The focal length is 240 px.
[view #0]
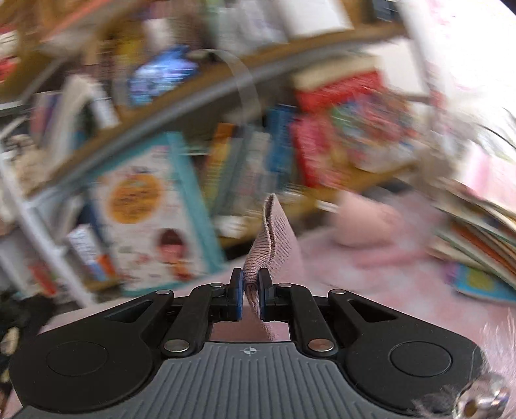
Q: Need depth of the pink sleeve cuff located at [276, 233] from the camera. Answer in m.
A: 0.155 m.
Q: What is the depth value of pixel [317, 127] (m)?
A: 0.469 m.
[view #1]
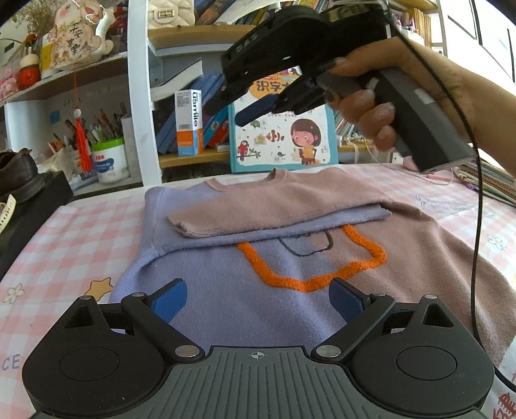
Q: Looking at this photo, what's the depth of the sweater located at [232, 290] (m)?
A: 0.188 m.
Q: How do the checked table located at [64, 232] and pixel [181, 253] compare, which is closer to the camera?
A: Pixel [181, 253].
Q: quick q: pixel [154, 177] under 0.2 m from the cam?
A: No.
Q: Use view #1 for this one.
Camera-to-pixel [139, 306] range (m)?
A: 0.080 m.
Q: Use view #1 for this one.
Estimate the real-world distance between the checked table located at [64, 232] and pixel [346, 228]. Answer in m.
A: 0.408 m.
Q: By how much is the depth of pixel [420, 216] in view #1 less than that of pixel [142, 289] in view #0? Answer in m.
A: 0.173 m.
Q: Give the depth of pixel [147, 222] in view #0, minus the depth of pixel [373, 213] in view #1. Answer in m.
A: 0.147 m.
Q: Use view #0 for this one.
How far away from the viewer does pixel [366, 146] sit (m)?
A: 0.446 m.
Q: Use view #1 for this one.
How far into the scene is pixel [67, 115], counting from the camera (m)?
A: 0.542 m.
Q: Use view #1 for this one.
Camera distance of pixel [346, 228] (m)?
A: 0.269 m.
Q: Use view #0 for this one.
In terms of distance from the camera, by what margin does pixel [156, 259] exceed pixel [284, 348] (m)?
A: 0.390 m.
